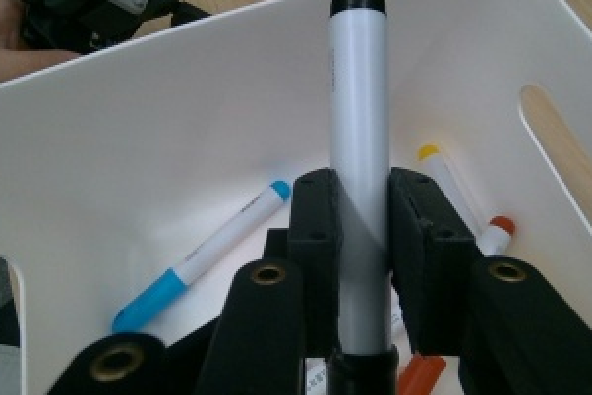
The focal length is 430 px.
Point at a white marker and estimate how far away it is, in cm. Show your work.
Position in the image: (360, 164)
Edge pixels: (335, 169), (388, 168)
Size in the image = √((388 − 335)² + (169 − 168)²) = 53 px
True size ≈ 1.3 cm
Depth = focal length × true size / size in the image = 430 × 1.3 / 53 = 10.5 cm
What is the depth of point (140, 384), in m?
0.055
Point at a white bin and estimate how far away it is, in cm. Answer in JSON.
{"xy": [85, 168], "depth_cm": 22.1}
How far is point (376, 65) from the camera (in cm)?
10.1
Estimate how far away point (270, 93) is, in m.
0.226
